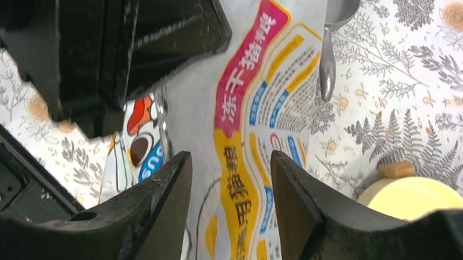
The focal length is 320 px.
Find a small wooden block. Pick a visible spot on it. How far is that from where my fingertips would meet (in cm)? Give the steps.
Where the fingertips would meet: pixel (230, 158), depth ≈ 14.9 cm
Small wooden block: pixel (398, 170), depth ≈ 35.6 cm
Forward = object depth - fingertip depth = 35.6 - 14.9 = 20.7 cm
Right of the fingertips ≈ 18.9 cm
Down from the fingertips ≈ 3.9 cm
Total distance = sqrt(forward^2 + right^2 + down^2) = sqrt(20.7^2 + 18.9^2 + 3.9^2) = 28.3 cm
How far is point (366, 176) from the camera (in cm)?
40.0
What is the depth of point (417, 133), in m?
0.407
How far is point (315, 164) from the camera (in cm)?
40.4
